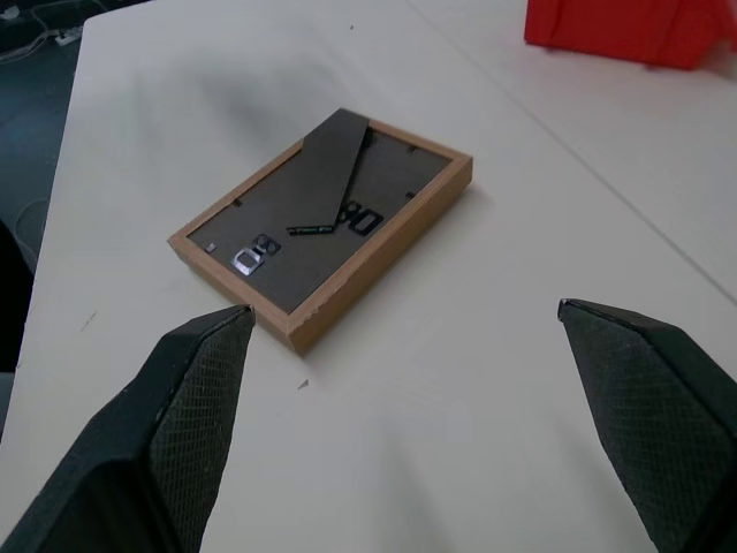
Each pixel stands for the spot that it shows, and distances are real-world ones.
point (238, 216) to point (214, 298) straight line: 0.05 m
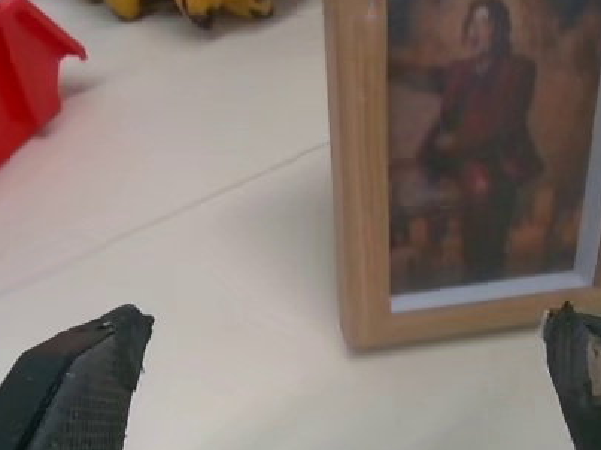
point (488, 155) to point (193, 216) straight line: 0.16 m
